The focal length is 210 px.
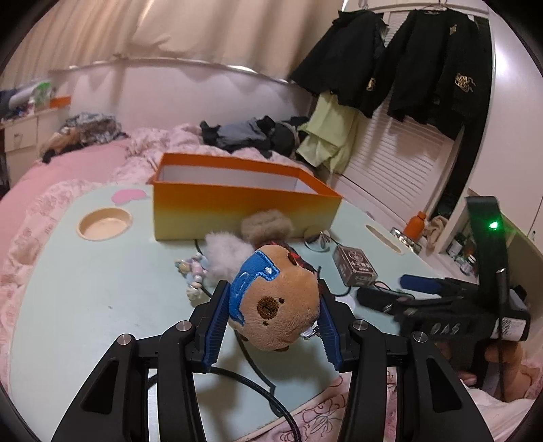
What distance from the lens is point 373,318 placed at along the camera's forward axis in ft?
0.609

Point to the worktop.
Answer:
[85,289]

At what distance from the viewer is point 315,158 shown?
1.181 metres

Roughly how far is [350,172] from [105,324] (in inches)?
49.32

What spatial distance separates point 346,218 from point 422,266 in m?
0.183

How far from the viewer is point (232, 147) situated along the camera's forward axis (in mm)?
1080

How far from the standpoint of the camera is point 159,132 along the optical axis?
932mm

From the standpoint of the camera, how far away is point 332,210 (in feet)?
0.929

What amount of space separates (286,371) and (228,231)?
159mm

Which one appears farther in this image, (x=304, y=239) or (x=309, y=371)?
(x=304, y=239)

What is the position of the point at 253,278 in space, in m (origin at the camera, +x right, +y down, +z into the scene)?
(-0.009, 0.023, 0.100)

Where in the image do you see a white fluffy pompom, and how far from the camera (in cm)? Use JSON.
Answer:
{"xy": [221, 252], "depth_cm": 17.7}

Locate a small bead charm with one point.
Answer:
(192,269)

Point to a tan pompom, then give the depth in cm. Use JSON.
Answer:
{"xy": [268, 221], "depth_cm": 22.2}

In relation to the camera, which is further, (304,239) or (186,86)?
(186,86)

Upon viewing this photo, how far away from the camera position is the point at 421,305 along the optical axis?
11.5 cm

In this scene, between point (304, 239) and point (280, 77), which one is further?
point (280, 77)

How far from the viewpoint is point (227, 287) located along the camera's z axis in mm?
108

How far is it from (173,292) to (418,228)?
887 mm

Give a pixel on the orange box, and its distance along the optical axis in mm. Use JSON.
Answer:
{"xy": [244, 207], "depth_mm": 224}

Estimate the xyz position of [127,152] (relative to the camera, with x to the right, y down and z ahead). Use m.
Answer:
(-0.718, -0.394, 0.808)

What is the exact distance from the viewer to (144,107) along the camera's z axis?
1.016 m
